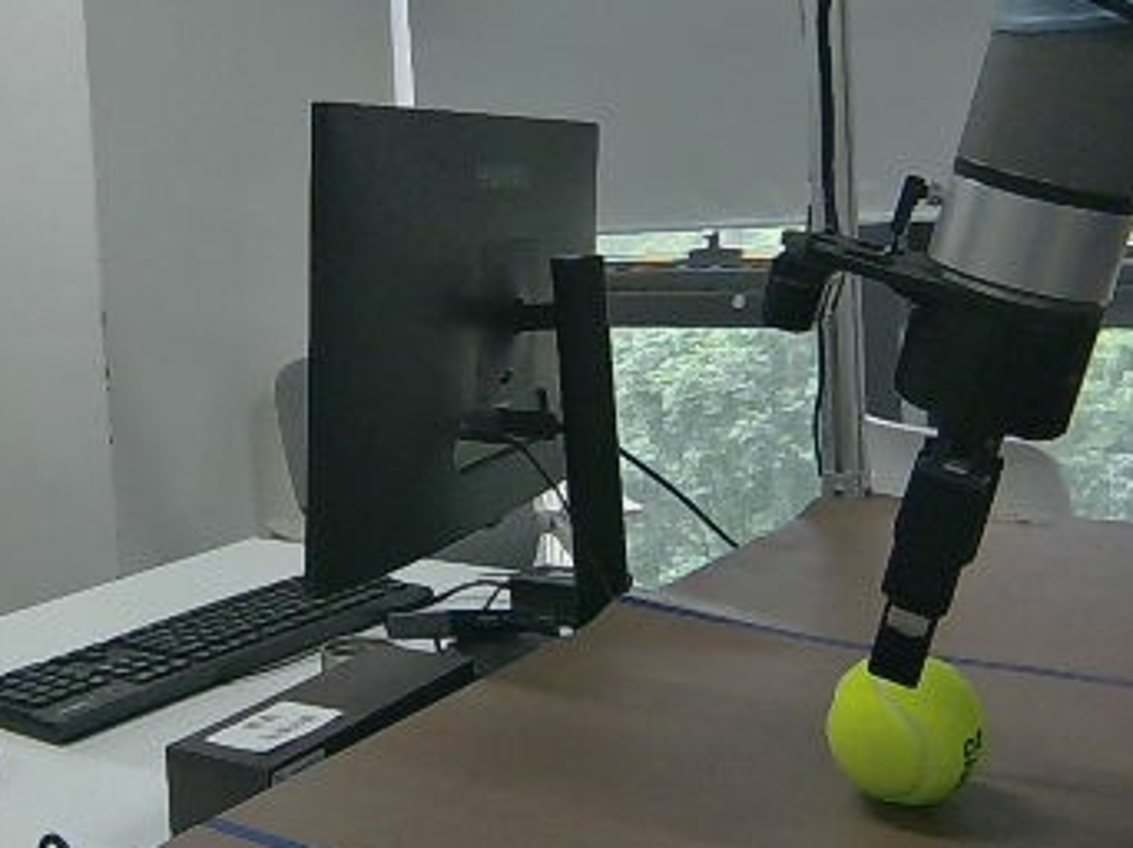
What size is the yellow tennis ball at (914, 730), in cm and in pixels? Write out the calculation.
True size: about 6.6 cm
Opposite edges: (826, 730), (982, 730)
Size in the image = 982 - 826 = 156 px
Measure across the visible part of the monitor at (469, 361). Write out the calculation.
True size: about 31.3 cm
Opposite edges: (466, 536), (474, 115)
Size in the image = sqrt((474 - 466)^2 + (536 - 115)^2) = 421 px
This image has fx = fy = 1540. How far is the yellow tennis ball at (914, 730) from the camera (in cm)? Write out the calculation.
Depth = focal length * true size / size in the image = 1540 * 6.6 / 156 = 65.2 cm
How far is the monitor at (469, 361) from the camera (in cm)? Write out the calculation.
Depth = focal length * true size / size in the image = 1540 * 31.3 / 421 = 114.5 cm
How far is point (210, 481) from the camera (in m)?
2.521
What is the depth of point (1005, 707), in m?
0.806
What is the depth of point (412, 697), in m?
0.996
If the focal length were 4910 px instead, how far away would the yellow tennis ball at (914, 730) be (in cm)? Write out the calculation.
Depth = focal length * true size / size in the image = 4910 * 6.6 / 156 = 207.7 cm
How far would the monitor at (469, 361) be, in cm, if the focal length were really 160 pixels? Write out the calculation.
Depth = focal length * true size / size in the image = 160 * 31.3 / 421 = 11.9 cm
